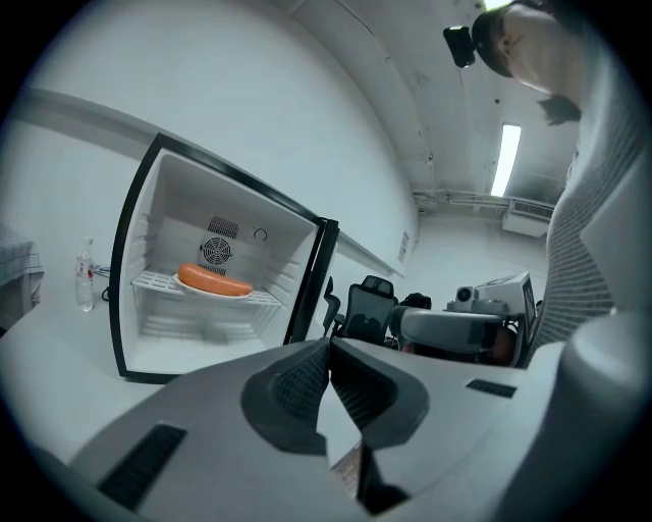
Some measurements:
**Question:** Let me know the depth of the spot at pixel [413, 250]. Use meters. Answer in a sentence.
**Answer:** The estimated depth of the spot at pixel [413, 250] from the camera is 3.071 m.

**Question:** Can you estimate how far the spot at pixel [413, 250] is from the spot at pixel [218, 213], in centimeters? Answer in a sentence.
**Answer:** The distance separating the spot at pixel [218, 213] and the spot at pixel [413, 250] is roughly 345.5 cm.

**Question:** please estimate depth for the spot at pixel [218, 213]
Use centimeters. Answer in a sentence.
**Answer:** In camera coordinates, the spot at pixel [218, 213] has a depth of 39.4 cm.

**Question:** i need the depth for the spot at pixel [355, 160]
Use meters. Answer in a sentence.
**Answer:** The estimated depth of the spot at pixel [355, 160] from the camera is 1.361 m.

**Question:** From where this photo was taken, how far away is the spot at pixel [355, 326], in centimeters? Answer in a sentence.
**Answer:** From the lens, the spot at pixel [355, 326] is about 146.4 cm away.

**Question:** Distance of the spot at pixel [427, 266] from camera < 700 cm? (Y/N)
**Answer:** Y.

